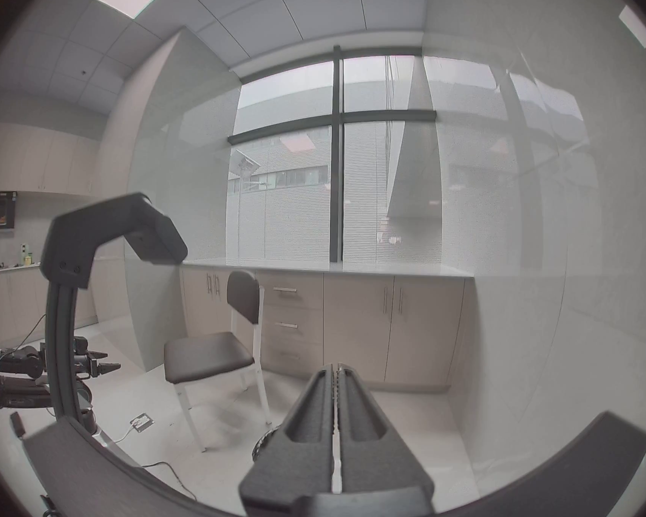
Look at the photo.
<question>Give me the depth of the point at <305, 90>. (Unit: inches) Just the number.</question>
<answer>62.4</answer>
<question>distance from camera to the point at <221, 415>? (Unit: inches) Just the number.</question>
<answer>32.7</answer>
<question>From the point at <369, 142>, how far is the point at <305, 90>? (Unit: inches) Just the number.</question>
<answer>35.9</answer>
